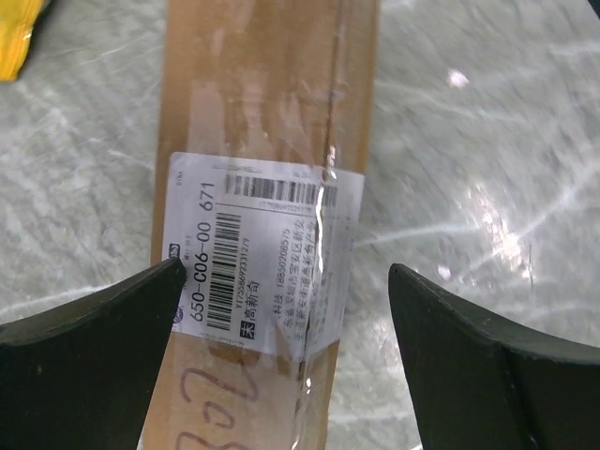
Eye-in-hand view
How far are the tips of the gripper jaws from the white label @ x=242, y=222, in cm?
2.6 cm.
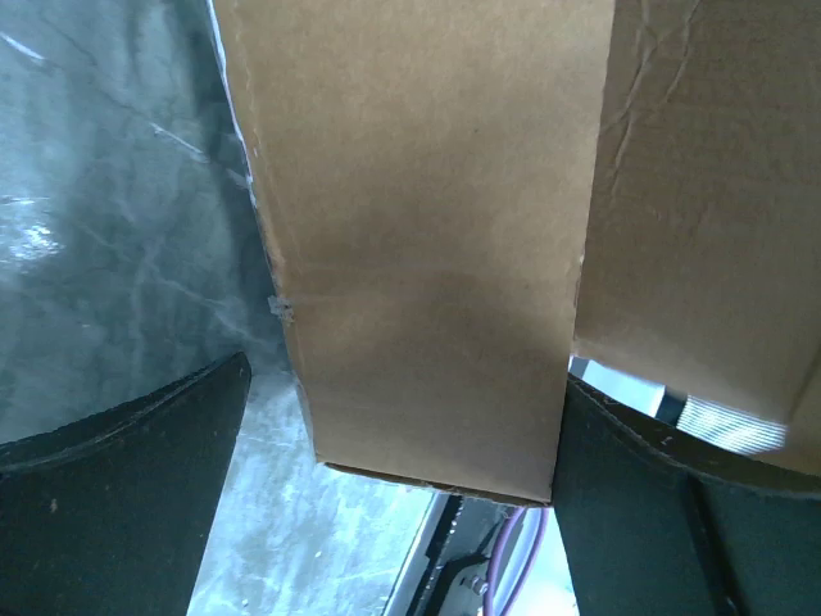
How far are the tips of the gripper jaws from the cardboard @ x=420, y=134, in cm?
7.5 cm.
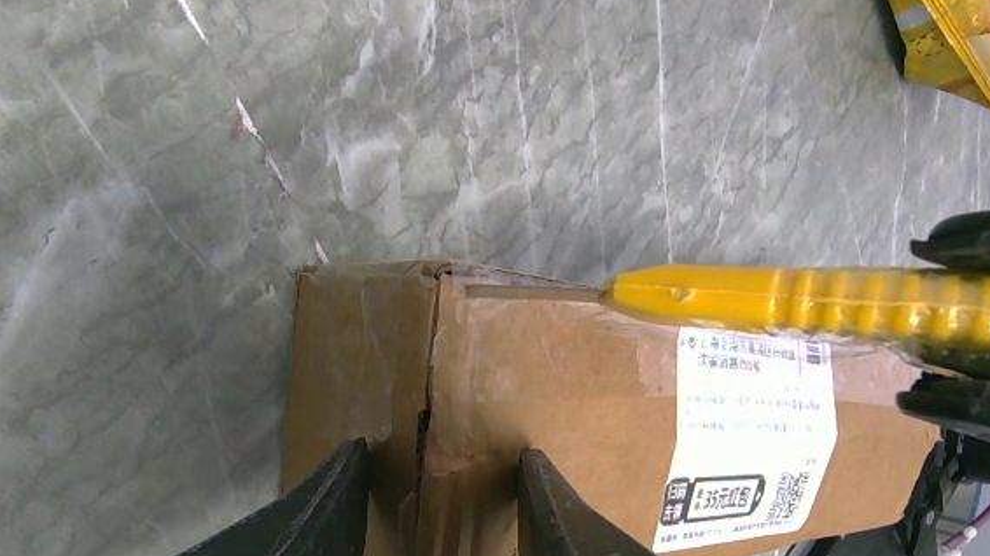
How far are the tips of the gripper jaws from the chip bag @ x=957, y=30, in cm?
37.4 cm.
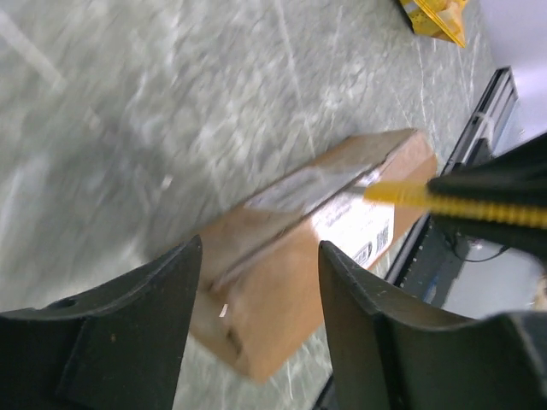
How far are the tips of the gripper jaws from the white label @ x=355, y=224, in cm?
9.4 cm.
